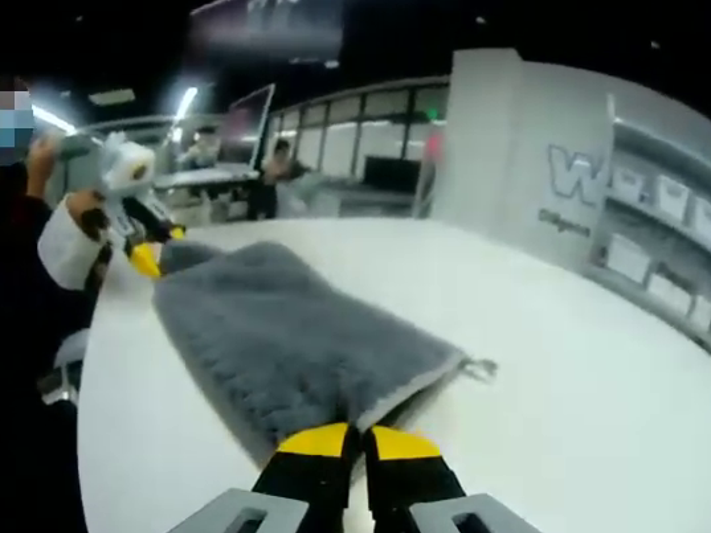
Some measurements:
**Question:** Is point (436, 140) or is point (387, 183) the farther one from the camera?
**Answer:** Point (387, 183) is the farther one.

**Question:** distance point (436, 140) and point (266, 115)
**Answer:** Roughly 2.49 meters.

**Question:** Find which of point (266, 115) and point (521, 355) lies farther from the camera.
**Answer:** Point (266, 115), it's more distant.

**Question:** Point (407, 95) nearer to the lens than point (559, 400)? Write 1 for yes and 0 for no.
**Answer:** 0

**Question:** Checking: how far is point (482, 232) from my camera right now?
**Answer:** It's 2.58 meters away.

